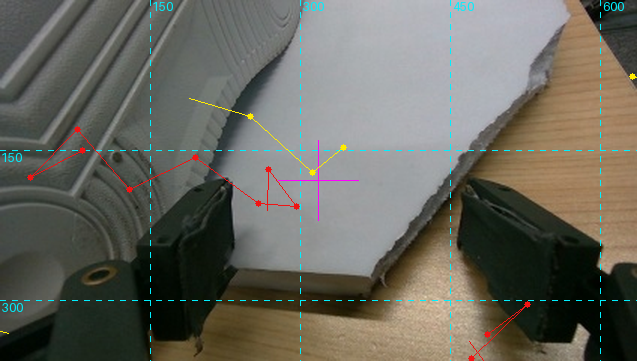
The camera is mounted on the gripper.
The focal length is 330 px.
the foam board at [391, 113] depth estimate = 12 cm
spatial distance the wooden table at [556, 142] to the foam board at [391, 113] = 6 cm
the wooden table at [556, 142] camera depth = 12 cm
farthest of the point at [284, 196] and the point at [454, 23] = The point at [454, 23]
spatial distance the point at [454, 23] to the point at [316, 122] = 8 cm
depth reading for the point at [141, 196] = 9 cm
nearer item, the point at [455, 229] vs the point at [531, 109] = The point at [455, 229]
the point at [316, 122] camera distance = 13 cm
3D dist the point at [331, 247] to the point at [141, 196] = 6 cm
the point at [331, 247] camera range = 10 cm
